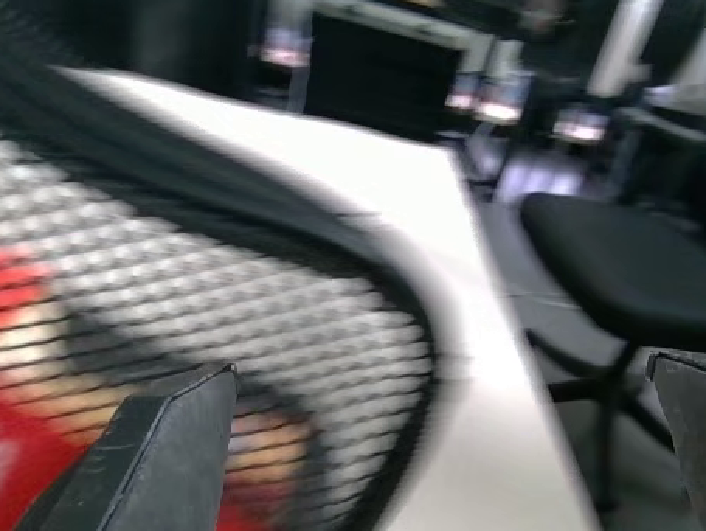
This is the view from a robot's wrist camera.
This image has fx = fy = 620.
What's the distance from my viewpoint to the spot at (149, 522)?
~6.7 cm.

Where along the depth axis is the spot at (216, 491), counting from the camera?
~9.3 cm.

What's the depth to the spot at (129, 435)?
~7.1 cm.

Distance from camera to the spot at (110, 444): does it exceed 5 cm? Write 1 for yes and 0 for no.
1

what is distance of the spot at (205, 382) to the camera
~9.1 cm.

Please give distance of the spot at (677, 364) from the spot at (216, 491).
~7.6 cm.

